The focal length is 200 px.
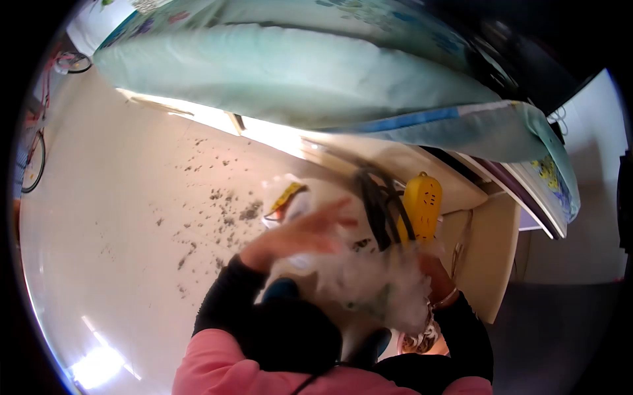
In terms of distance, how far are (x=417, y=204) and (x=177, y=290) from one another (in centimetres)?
70.7

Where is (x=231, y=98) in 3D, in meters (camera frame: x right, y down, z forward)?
(-0.147, -0.162, 0.263)

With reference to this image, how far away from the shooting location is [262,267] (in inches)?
11.33

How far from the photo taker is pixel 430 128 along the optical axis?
0.197 m

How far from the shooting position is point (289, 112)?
254 mm

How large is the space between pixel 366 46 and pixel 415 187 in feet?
0.678

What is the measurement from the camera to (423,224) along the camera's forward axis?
279mm

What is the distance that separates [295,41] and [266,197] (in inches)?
12.71

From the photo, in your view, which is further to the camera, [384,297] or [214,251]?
[214,251]

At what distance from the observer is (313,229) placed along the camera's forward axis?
0.280m

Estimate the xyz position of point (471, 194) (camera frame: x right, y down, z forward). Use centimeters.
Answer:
(32.2, -1.5, 36.3)

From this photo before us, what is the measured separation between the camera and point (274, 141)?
0.527 metres

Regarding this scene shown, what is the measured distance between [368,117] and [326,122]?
57mm

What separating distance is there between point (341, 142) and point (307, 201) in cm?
14.6

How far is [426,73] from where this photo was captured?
16.5 centimetres

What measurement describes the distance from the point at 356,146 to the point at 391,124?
180 millimetres

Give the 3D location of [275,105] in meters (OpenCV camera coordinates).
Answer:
(-0.069, -0.134, 0.253)

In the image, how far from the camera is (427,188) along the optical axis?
28.1 cm

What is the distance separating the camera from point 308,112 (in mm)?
254
